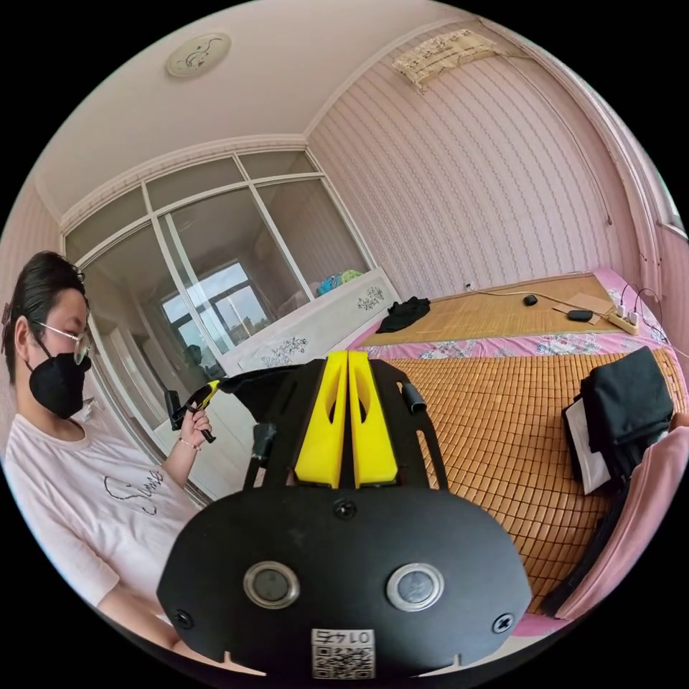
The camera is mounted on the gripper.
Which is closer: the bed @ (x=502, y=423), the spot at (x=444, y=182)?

the bed @ (x=502, y=423)

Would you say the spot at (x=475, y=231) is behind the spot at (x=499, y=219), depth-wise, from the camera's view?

yes

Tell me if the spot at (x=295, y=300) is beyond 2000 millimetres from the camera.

no

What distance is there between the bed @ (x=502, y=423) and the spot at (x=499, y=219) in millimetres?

1298 millimetres

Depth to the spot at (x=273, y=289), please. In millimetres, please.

1318 millimetres

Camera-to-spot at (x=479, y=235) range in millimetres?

1076 millimetres

